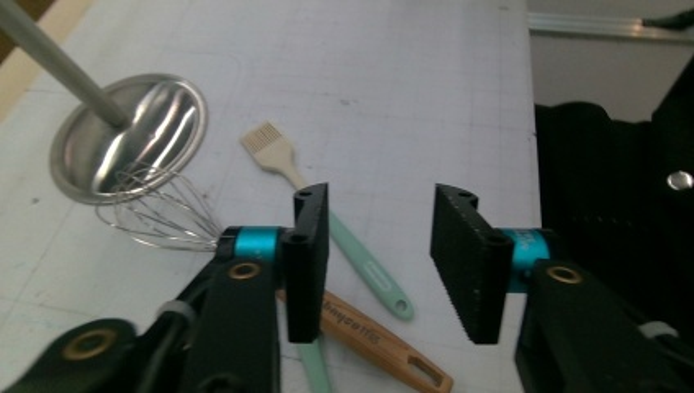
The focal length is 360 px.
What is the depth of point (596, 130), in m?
0.40
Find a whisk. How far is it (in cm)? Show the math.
Location: (162, 215)
Endpoints: (146, 244), (184, 177)
Apparent size = √((184 - 146)² + (244 - 177)²) = 77 px
Actual size ≈ 6.2 cm
Distance from the camera = focal length · actual size / apparent size = 360 · 6.2 / 77 = 29.0 cm
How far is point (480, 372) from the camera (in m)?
0.21
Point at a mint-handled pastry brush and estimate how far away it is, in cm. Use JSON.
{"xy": [265, 143], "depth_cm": 30.5}
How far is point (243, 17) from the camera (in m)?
0.39
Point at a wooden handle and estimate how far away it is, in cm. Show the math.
Location: (347, 325)
Endpoints: (374, 362), (392, 334)
Apparent size = √((392 - 374)² + (362 - 334)²) = 33 px
Actual size ≈ 1.9 cm
Distance from the camera = focal length · actual size / apparent size = 360 · 1.9 / 33 = 20.7 cm
